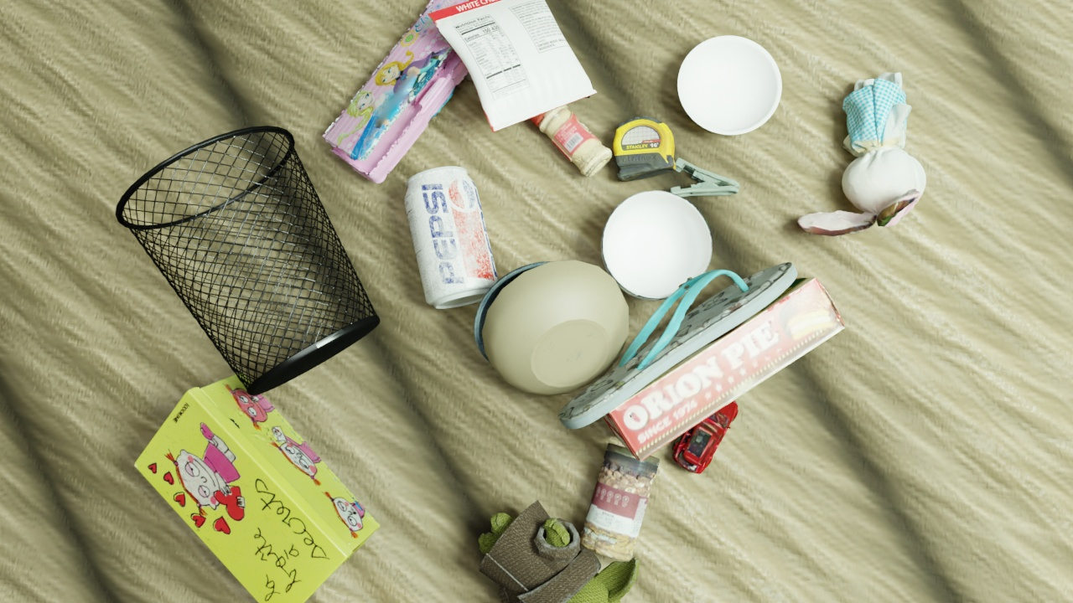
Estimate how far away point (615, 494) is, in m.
0.755
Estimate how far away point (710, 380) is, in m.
0.736
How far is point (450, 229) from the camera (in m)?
0.768
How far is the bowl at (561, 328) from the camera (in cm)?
76.1
